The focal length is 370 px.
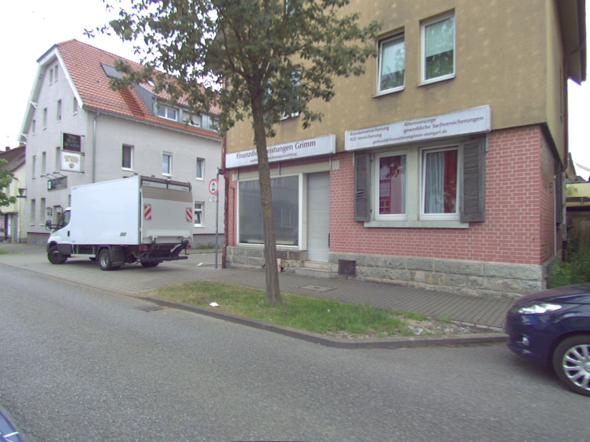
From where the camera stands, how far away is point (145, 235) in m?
11.2

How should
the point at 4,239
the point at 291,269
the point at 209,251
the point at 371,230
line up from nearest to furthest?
1. the point at 371,230
2. the point at 291,269
3. the point at 209,251
4. the point at 4,239

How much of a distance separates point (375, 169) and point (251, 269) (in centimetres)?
518

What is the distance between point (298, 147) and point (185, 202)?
4.60 meters

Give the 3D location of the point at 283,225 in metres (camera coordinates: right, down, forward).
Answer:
(-0.39, 0.14, 11.48)

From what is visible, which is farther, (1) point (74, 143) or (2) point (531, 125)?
(1) point (74, 143)

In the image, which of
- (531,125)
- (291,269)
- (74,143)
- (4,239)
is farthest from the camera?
(4,239)

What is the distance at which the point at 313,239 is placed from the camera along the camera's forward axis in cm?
1098

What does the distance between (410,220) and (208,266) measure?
32.1ft

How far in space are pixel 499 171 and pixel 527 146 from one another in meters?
0.66

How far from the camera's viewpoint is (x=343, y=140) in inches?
391

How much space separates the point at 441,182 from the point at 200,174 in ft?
69.9

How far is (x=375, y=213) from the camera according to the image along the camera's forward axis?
9.47 meters

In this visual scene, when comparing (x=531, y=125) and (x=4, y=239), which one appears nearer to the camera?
(x=531, y=125)

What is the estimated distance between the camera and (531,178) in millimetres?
7492

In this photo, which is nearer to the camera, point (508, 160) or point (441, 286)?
point (508, 160)

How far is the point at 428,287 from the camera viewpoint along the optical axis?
857 centimetres

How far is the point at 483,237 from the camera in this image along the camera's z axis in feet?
26.1

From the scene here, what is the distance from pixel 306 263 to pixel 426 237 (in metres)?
3.55

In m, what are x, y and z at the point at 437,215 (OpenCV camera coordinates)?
(3.25, -0.12, 8.66)

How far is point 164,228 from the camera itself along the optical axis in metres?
11.8

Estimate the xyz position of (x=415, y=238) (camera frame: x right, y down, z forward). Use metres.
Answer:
(2.82, 0.41, 8.83)

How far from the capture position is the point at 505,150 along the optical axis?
773cm
